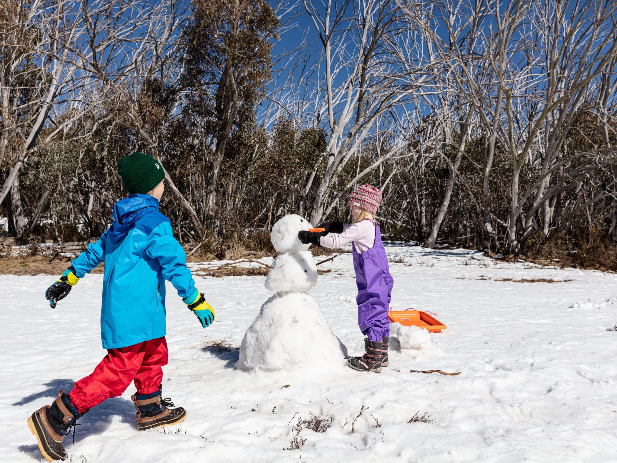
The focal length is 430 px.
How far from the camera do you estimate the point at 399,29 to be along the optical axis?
39.5 ft

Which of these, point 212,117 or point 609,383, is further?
point 212,117

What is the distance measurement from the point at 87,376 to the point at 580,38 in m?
12.3

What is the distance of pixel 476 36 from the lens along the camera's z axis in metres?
12.6

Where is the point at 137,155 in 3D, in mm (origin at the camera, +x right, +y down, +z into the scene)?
(-997, -445, 2480)

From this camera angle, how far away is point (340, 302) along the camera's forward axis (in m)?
6.45

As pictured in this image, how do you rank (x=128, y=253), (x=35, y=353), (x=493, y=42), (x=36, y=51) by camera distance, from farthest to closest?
(x=493, y=42)
(x=36, y=51)
(x=35, y=353)
(x=128, y=253)

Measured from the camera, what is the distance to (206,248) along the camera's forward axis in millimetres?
11868

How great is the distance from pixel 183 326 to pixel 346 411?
2.94 metres

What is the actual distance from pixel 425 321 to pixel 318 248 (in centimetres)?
831

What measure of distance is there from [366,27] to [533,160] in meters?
7.86

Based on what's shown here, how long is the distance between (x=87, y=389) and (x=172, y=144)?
11.4m

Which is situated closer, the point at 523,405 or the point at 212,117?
the point at 523,405

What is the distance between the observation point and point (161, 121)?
474 inches

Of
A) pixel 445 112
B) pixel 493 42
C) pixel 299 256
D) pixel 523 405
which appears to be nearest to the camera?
pixel 523 405

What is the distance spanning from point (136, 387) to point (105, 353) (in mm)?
1696

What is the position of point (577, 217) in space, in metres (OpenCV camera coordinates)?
(8.30, -0.42, 13.62)

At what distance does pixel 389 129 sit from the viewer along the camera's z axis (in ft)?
63.8

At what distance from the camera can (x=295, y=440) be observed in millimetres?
2218

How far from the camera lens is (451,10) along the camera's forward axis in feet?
36.6

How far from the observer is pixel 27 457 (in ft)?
6.73

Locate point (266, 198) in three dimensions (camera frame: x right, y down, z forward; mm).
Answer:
(-1434, -1111, 14435)

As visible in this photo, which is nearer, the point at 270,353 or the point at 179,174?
the point at 270,353
